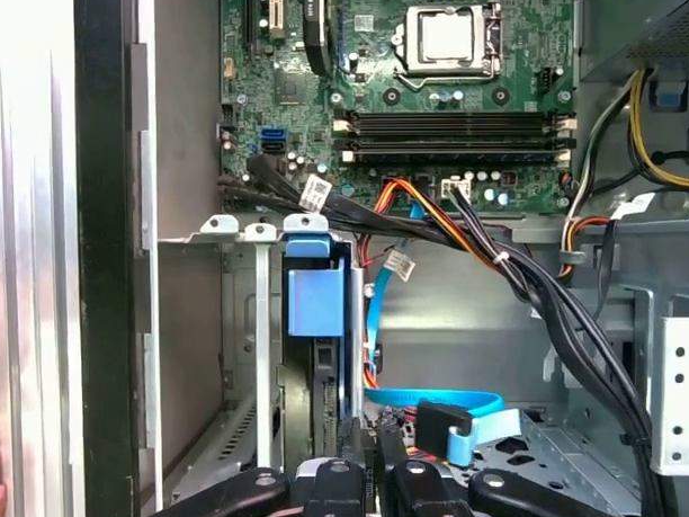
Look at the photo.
Quick one: the surface at x=70, y=308 nearer the lens than the surface at x=127, y=368?
no

Judging by depth only, is the surface at x=626, y=498 nearer to the viewer than the surface at x=444, y=489?
no

Is the distance from the camera to the surface at x=52, y=328 greater than the distance to the surface at x=180, y=349?
yes

What's the range from the camera to the surface at x=227, y=501, in cm? Leave out the unit.
9.6

The surface at x=444, y=489 and the surface at x=180, y=349: distance, in cm? Leave out the unit.
18.3

